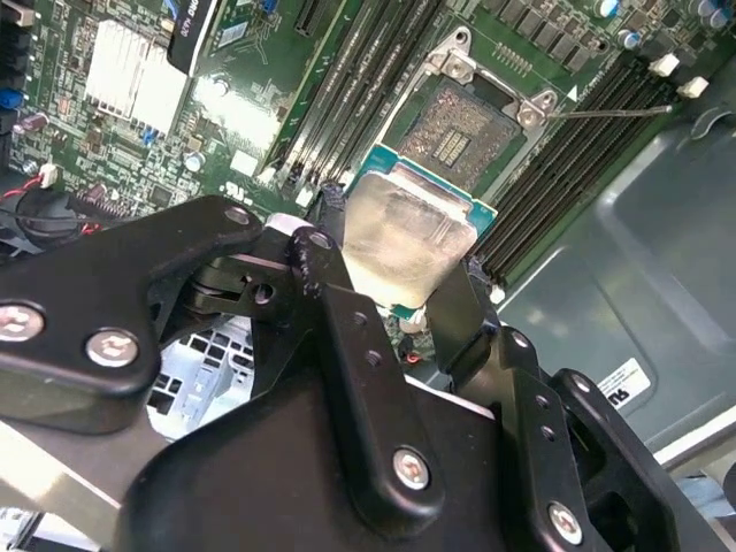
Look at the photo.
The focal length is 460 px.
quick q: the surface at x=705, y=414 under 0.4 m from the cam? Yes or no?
Yes

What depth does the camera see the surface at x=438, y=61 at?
0.224 m

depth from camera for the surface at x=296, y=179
0.254 m

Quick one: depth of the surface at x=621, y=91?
0.228 m

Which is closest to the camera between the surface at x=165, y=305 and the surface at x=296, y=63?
The surface at x=165, y=305

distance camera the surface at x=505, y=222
0.272 m

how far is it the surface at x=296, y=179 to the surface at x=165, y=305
0.178 m

